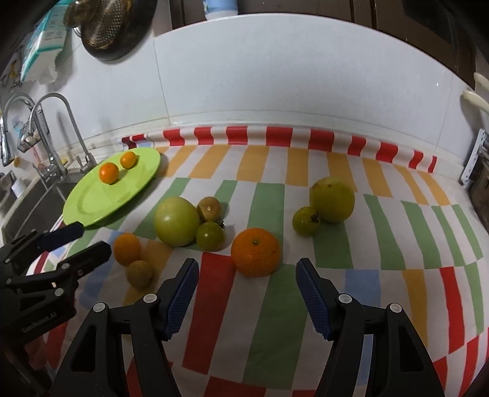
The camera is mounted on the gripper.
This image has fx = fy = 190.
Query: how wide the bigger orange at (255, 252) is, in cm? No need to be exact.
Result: Approximately 4 cm.
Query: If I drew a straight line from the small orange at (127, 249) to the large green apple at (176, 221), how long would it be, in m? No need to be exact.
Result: That's roughly 0.06 m.
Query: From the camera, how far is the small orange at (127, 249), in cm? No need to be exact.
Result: Somewhere near 16 cm.
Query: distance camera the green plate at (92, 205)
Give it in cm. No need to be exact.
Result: Roughly 24 cm from the viewpoint.
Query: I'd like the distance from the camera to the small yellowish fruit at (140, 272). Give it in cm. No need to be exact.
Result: Somewhere near 14 cm.
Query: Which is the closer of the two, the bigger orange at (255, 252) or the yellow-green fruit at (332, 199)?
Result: The nearer one is the bigger orange.
